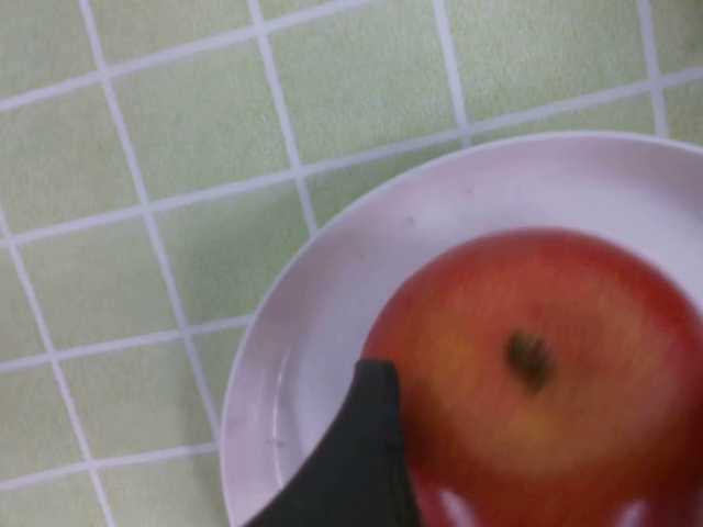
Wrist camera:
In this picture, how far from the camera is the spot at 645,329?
about 10.7 centimetres
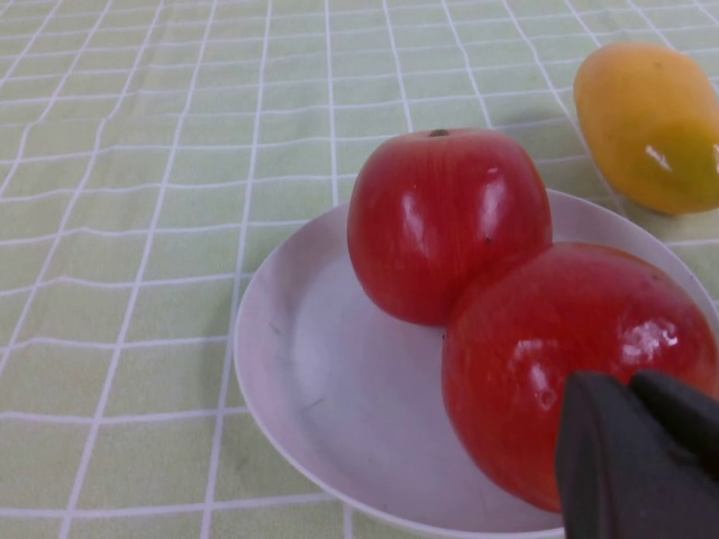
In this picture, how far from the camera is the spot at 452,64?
about 47.9 centimetres
